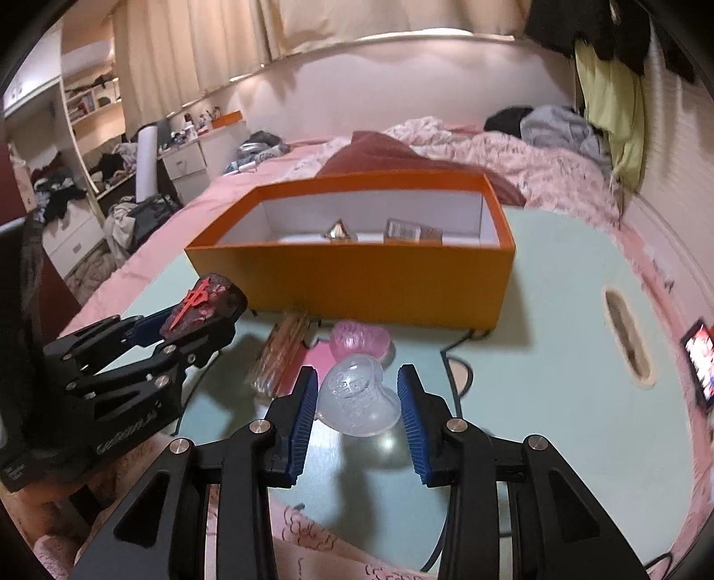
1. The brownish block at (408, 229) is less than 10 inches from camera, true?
Yes.
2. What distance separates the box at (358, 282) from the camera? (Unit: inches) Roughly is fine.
7
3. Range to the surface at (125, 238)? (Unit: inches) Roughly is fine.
49
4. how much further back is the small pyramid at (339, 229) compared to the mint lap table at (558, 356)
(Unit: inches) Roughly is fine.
5
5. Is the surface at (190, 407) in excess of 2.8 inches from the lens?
Yes.
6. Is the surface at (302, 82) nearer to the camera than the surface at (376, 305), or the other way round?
surface at (376, 305)
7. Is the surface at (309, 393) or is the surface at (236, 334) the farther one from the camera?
surface at (236, 334)
